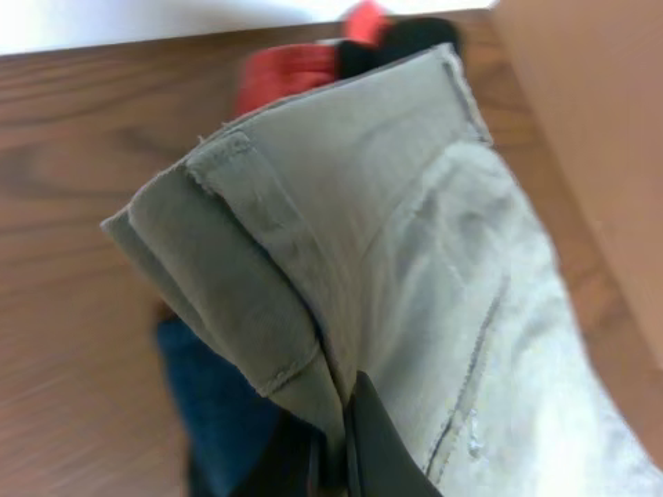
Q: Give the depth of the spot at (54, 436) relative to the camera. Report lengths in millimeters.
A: 244 millimeters
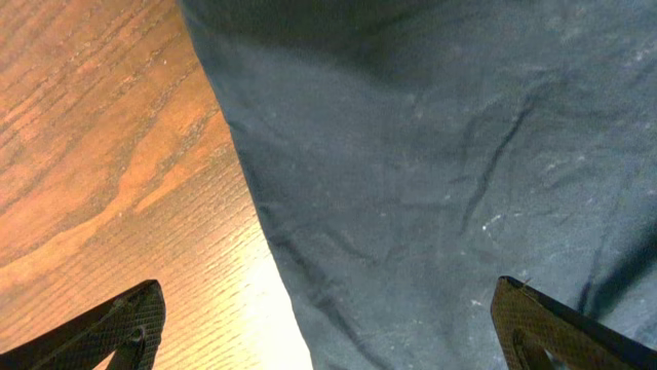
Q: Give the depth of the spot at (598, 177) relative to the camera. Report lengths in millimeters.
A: 160 millimeters
